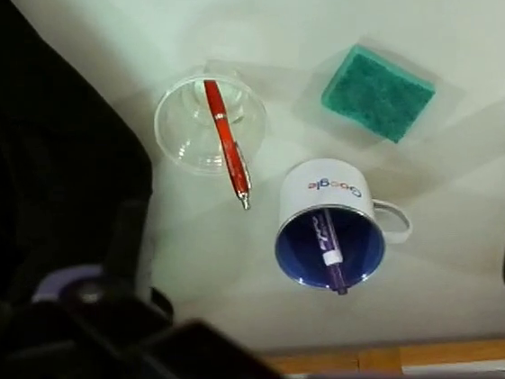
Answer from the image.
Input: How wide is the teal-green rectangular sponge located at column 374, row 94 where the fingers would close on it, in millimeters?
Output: 59 millimetres
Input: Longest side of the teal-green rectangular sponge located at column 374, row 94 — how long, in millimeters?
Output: 84 millimetres
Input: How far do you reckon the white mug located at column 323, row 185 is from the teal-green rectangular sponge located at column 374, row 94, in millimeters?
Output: 93 millimetres
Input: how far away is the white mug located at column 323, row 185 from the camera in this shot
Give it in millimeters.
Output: 594 millimetres
